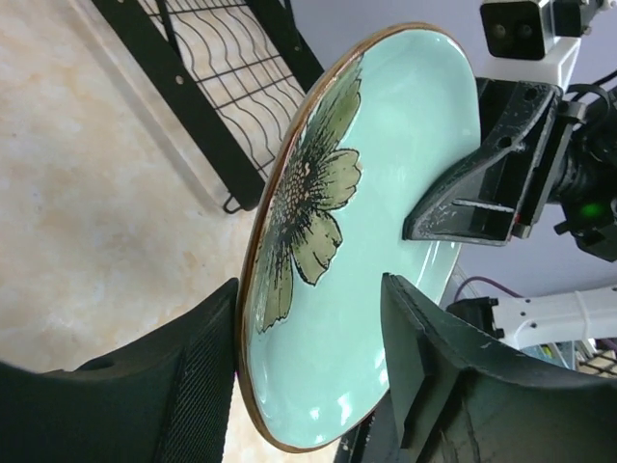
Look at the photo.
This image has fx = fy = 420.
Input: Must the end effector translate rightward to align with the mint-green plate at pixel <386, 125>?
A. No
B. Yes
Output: B.
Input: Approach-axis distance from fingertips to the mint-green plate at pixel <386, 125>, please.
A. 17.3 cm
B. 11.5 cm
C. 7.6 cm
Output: C.
